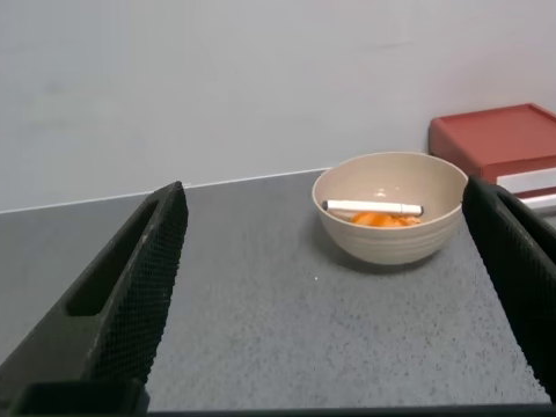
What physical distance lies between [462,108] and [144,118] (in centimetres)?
61.1

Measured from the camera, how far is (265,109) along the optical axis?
71.3 centimetres

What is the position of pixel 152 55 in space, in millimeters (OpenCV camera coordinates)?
(-223, -273, 674)

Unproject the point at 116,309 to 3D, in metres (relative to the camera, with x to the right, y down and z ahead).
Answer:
(-0.031, 0.020, 0.074)

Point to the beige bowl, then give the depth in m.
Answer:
(392, 206), 0.529 m

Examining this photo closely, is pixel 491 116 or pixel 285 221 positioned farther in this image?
pixel 491 116

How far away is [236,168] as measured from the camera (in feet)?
2.546

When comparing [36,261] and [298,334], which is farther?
[36,261]

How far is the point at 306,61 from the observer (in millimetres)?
667

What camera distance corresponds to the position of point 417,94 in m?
0.686

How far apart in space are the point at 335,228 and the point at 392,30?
40.3cm

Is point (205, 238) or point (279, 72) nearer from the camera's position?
point (205, 238)

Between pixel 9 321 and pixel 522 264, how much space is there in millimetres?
637

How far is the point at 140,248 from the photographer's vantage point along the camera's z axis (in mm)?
87

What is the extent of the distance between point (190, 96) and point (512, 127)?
57.2 cm

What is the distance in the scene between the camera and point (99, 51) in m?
0.675

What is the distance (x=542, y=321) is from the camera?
79mm

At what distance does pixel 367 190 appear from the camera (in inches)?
22.63
